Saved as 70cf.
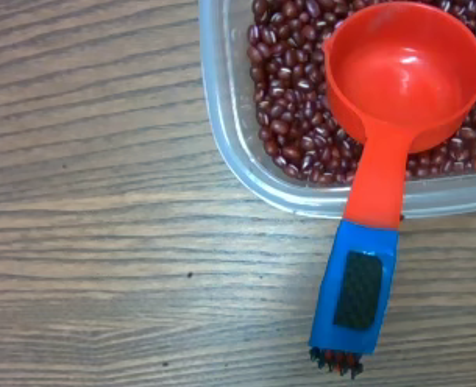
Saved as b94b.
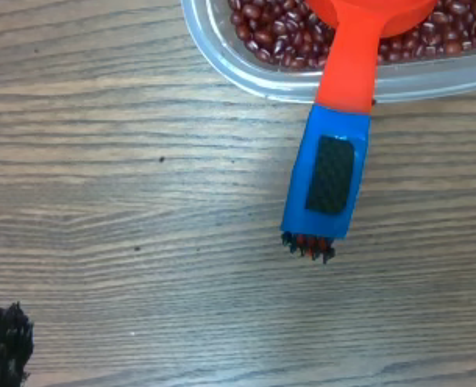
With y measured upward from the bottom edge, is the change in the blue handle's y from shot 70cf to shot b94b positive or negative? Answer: Positive
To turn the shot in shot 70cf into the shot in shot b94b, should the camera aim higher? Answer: No
